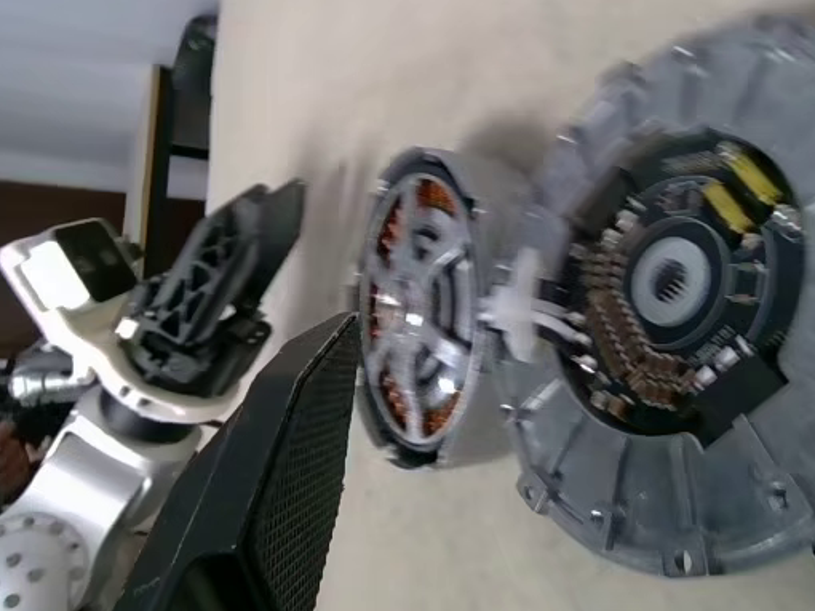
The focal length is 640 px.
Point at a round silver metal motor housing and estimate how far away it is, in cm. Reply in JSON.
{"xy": [445, 215], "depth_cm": 14.9}
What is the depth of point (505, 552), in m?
0.16
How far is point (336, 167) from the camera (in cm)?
28.9
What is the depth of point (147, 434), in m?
0.27
